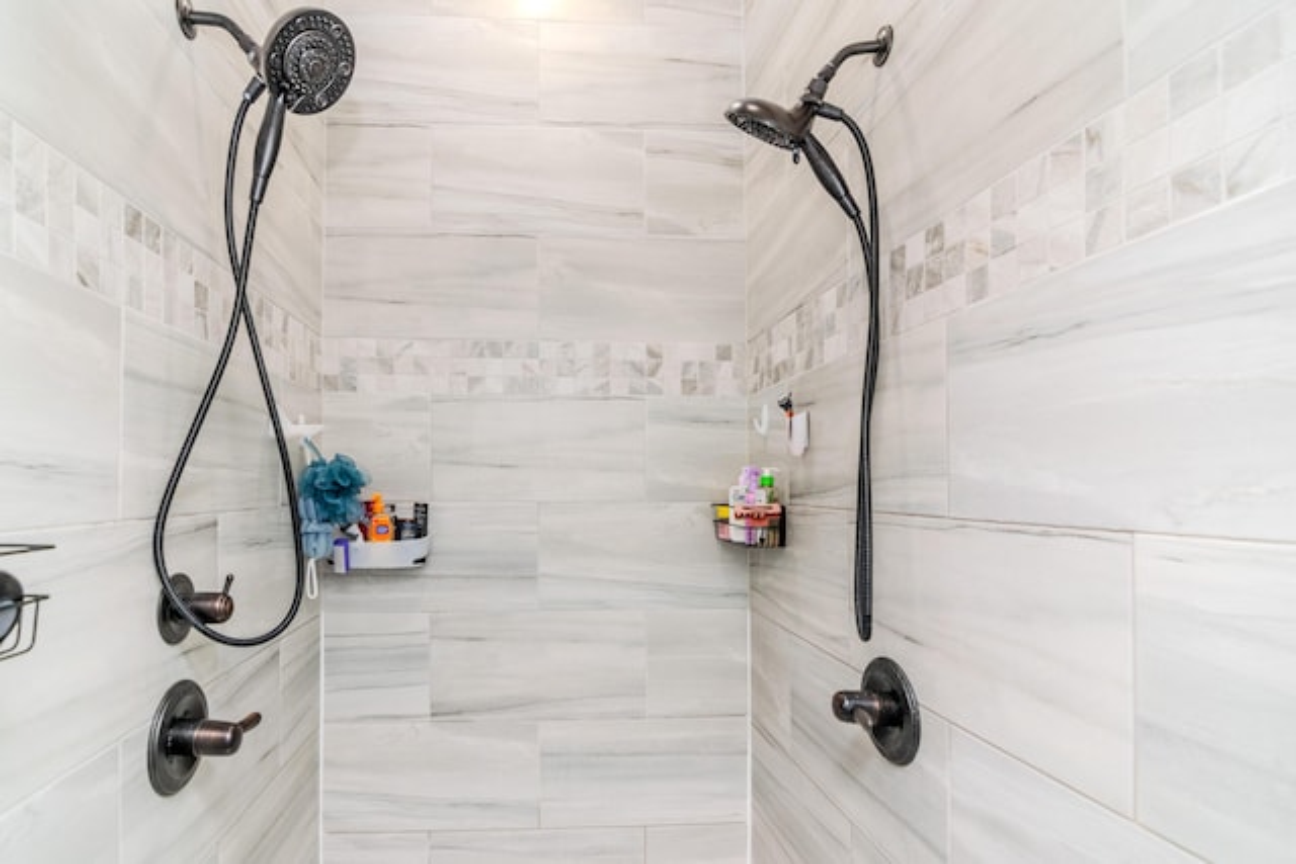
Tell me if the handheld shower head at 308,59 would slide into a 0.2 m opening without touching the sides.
Yes
